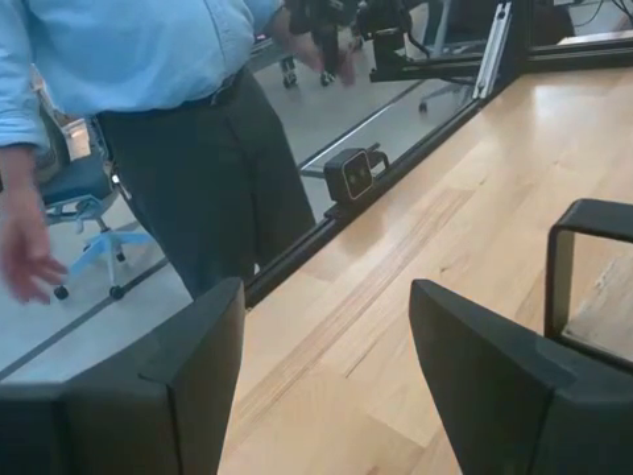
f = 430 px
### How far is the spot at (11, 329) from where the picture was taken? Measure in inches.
approximately 77.1 in

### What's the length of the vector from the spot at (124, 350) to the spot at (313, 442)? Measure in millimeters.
approximately 219 mm

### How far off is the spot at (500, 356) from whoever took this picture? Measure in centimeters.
approximately 7.2 cm

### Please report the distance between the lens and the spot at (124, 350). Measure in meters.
approximately 0.069 m

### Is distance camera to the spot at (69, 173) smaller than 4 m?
yep

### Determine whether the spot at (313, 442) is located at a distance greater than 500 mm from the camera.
nope

